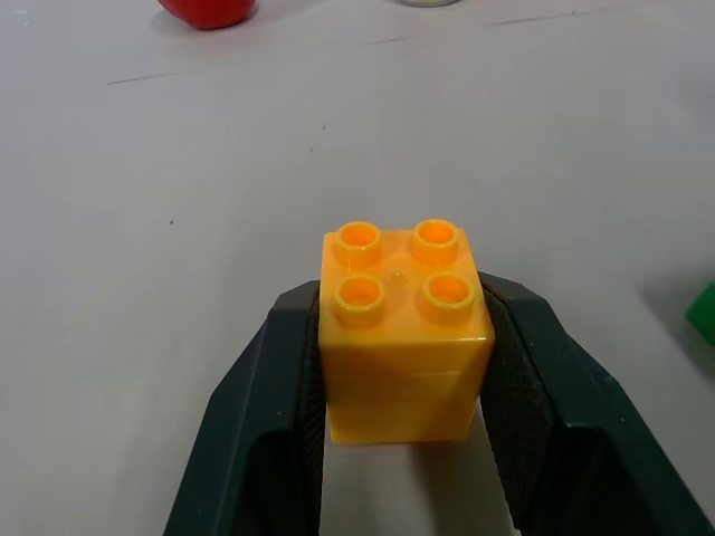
From the viewpoint of this photo, point (314, 448) is 6.9 cm away.
In camera coordinates, point (122, 499) has a depth of 9.6 cm.
Point (313, 480) appears at a camera distance of 6.7 cm.
